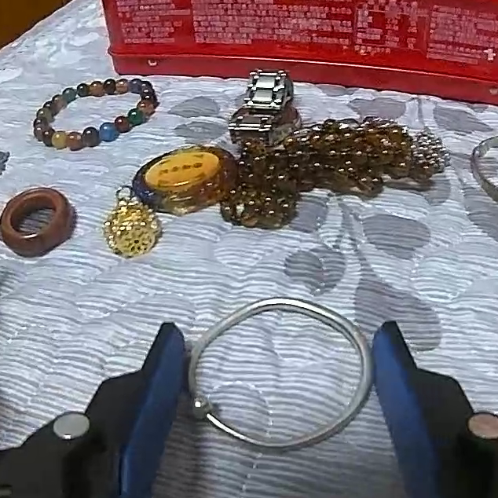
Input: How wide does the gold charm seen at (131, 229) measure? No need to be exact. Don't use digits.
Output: Two centimetres
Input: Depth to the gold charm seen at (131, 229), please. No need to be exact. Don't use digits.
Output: Sixteen centimetres
